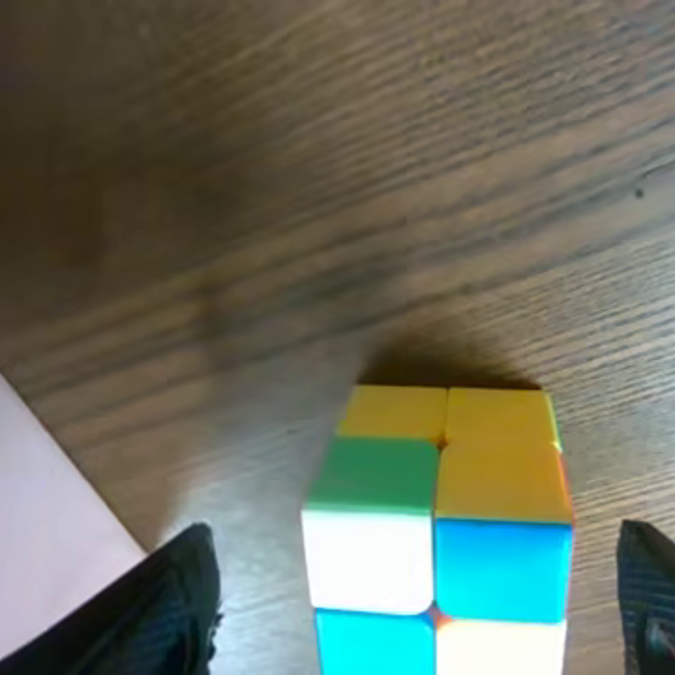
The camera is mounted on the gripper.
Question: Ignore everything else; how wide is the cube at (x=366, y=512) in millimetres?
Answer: 23

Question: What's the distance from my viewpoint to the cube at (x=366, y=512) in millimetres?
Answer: 106

